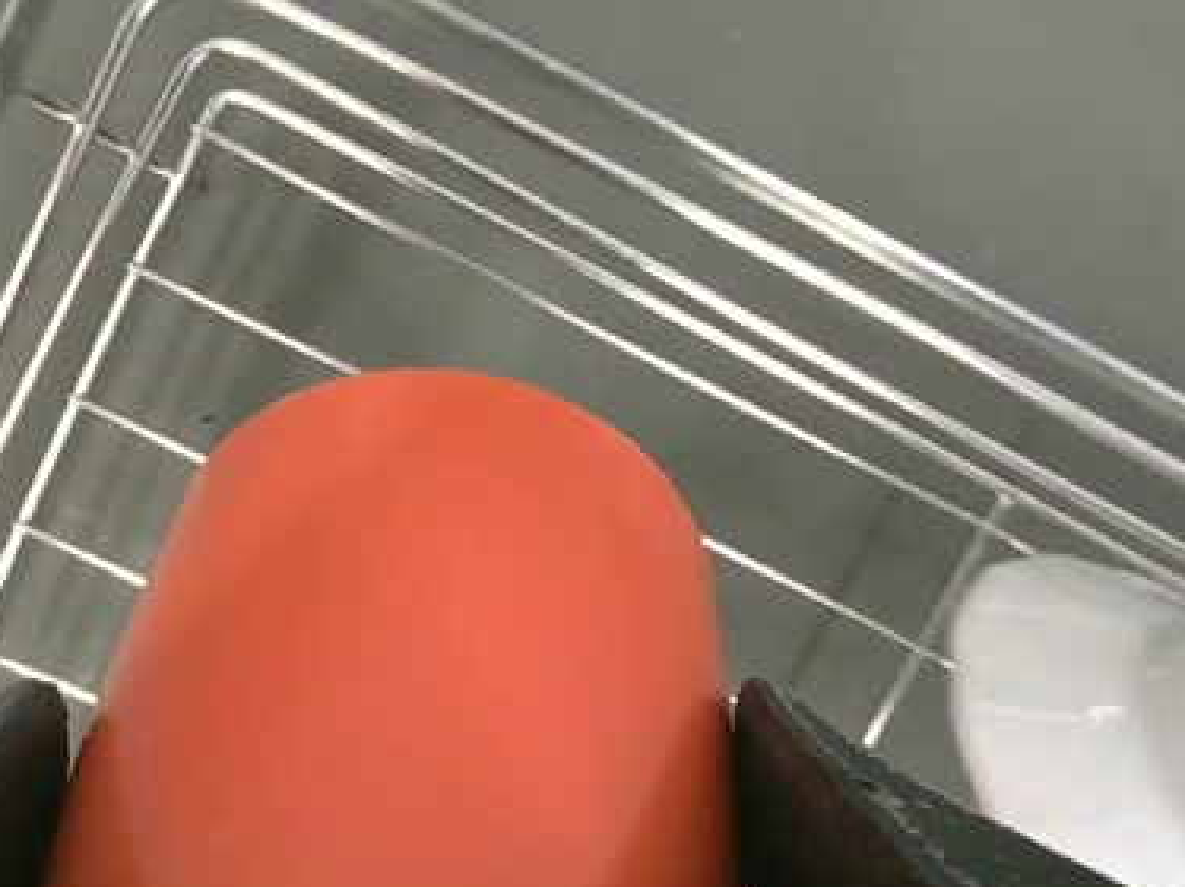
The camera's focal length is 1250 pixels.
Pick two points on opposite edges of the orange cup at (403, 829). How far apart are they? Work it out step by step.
Real size ≈ 6.6 cm
Endpoints: (61, 829), (730, 829)
Size in the image = 730 − 61 = 669 px
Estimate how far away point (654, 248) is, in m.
0.283
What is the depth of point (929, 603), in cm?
30.9
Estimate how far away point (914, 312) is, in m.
0.291
